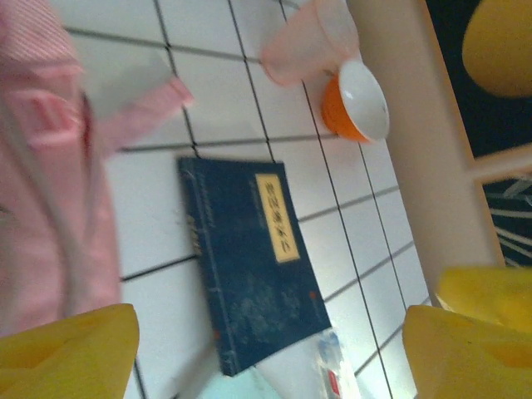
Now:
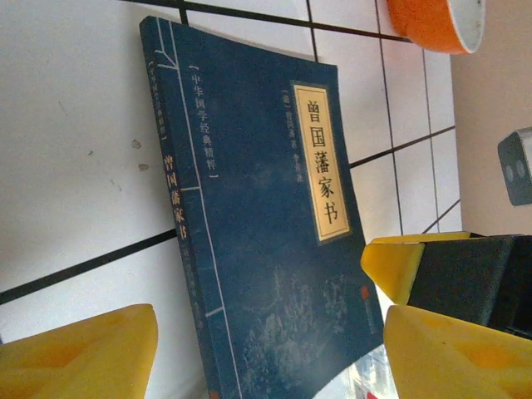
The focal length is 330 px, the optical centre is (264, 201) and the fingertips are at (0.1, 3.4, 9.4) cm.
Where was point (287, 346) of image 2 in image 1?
[257, 317]
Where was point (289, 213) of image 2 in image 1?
[257, 245]
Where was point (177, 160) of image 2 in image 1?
[194, 218]
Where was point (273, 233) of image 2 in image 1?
[247, 256]
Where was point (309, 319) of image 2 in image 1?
[272, 305]
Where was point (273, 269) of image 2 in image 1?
[248, 275]
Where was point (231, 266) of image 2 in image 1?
[223, 270]
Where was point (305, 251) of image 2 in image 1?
[268, 267]
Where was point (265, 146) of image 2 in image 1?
[242, 210]
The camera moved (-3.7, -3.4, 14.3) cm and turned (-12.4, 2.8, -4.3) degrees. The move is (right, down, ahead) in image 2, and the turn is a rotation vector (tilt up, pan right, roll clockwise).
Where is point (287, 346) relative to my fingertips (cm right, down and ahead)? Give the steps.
In image 1: (257, 317)
Lens distortion: small
Corrected for the turn = (257, 317) rotated by (12.4, -2.8, 4.3) degrees = (236, 240)
Disparity in y = 240 - 346 = -106 px
Pixels from centre = 240 - 201 = 39 px
Depth = (focal length × move down - pixels from centre × move ahead) / disparity = (330 × (-3.4) - 39 × 14.3) / (-106) = (-1122 - 557.7) / (-106) = -1679.7 / (-106) = 15.8 cm
Right of the camera = (x - centre x) × depth / focal length = (287 - 264) × 15.8 / 330 = 1.1 cm
Down from the camera = (y - centre y) × depth / focal length = (346 - 201) × 15.8 / 330 = 6.9 cm
Offset = (right, down, depth) - fingertips = (1.1, 6.9, 15.8) - (0.1, 3.4, 9.4) = (1.0, 3.5, 6.4) cm
Would closing now pinch that exact spot? no
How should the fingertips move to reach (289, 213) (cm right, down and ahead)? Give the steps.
In image 1: (257, 245)
Lens distortion: small
Corrected for the turn = (257, 245) rotated by (12.4, -2.8, 4.3) degrees = (240, 172)
Disparity in x = 240 - 289 = -49 px
Pixels from centre = 240 - 264 = -24 px
Depth = (focal length × move right - pixels from centre × move ahead) / disparity = (330 × (-3.7) - (-24) × 14.3) / (-49) = (-1221 - (-343.2)) / (-49) = -877.8 / (-49) = 17.9 cm
Right of the camera = (x - centre x) × depth / focal length = (289 - 264) × 17.9 / 330 = 1.4 cm
Down from the camera = (y - centre y) × depth / focal length = (213 - 201) × 17.9 / 330 = 0.7 cm
Offset = (right, down, depth) - fingertips = (1.4, 0.7, 17.9) - (0.1, 3.4, 9.4) = (1.3, -2.7, 8.5) cm
Would closing now pinch that exact spot? no
